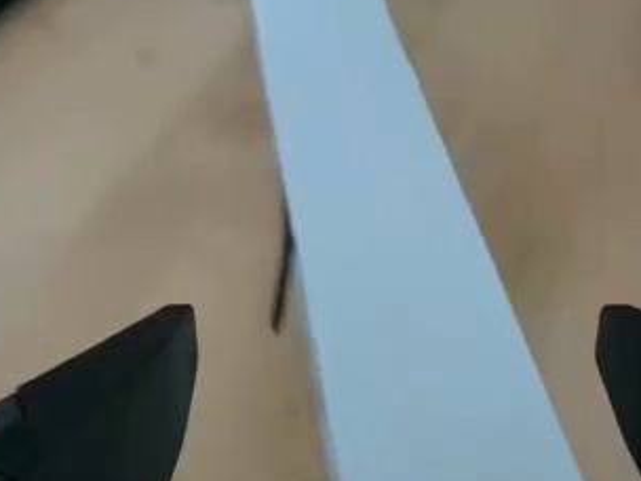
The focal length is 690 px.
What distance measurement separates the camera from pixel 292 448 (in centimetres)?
19.6

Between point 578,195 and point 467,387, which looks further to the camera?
point 578,195

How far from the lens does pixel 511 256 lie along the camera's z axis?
0.234 metres

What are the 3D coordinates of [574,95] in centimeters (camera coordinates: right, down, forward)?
(10.8, -6.1, 28.3)

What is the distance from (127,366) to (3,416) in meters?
0.016

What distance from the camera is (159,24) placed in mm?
327

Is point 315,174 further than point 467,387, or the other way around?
point 315,174

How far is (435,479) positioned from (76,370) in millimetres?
82

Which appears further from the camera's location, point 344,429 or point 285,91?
point 285,91

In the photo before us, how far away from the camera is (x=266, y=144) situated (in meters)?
0.273

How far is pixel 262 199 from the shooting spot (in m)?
0.255

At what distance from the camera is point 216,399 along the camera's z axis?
0.677ft

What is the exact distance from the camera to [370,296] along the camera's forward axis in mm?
165

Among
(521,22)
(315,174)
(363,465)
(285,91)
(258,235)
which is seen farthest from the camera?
(521,22)

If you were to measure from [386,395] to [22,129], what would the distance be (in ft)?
0.684

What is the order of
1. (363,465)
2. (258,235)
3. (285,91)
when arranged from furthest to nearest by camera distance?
(258,235), (285,91), (363,465)

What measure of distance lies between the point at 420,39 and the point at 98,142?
150 millimetres

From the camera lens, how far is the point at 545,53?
301mm

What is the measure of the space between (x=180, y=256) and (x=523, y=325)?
0.118m

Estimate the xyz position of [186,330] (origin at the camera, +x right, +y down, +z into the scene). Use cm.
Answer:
(-2.0, 1.3, 10.4)

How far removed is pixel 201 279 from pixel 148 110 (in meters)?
0.093

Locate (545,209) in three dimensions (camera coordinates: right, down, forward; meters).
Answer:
(0.082, -0.011, 0.245)

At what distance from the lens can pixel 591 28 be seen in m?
0.312
